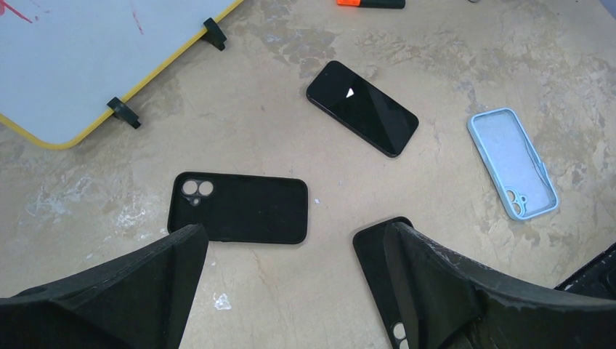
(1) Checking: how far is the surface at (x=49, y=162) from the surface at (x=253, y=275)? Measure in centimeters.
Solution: 26.0 cm.
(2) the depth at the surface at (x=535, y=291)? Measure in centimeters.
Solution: 6.9 cm.
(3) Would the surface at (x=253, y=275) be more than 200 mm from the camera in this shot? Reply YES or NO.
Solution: YES.
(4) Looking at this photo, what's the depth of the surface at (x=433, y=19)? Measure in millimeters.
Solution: 479 mm.
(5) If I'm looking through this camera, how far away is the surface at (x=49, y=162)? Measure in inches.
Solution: 13.5 in.
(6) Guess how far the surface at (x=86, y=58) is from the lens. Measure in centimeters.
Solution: 31.3 cm.
